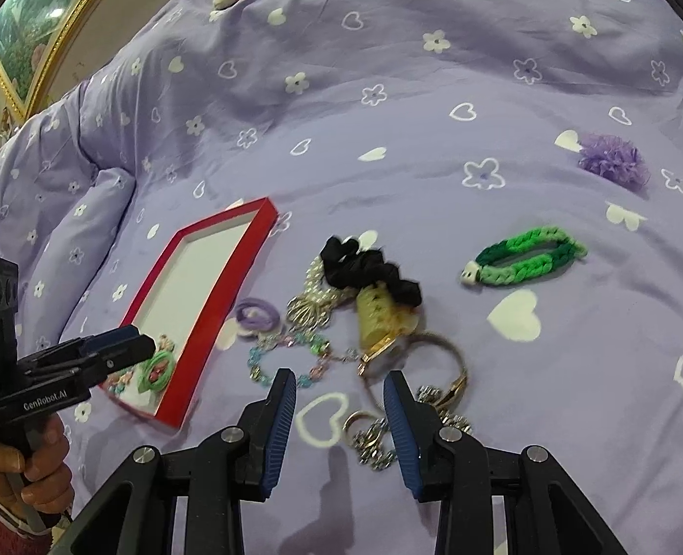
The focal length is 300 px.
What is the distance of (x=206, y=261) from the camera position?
1.290 feet

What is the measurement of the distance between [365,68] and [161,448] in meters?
0.572

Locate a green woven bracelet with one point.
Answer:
(525,258)

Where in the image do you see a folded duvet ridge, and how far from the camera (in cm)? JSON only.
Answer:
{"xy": [98, 199], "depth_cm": 61.9}

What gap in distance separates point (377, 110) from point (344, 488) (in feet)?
1.497

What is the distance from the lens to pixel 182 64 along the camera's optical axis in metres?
0.440

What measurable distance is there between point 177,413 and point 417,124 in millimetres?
426

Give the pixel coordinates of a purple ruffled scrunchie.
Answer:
(614, 159)

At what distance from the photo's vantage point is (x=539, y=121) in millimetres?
280

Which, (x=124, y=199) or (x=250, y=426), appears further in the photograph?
(x=124, y=199)

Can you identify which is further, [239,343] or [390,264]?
[239,343]

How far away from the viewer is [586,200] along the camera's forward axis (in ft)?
0.621

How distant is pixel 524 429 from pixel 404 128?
1.195 feet

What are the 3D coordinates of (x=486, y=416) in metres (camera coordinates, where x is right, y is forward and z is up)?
(0.080, 0.139, -0.075)

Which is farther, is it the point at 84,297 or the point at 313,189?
the point at 84,297

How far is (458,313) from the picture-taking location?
0.628ft

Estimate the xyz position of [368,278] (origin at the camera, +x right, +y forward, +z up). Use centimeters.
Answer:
(1.7, 19.3, -0.1)

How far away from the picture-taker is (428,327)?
0.636 ft

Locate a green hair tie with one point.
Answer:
[157,371]

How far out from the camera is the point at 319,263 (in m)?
0.272

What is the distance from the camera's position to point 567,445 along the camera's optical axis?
103 millimetres
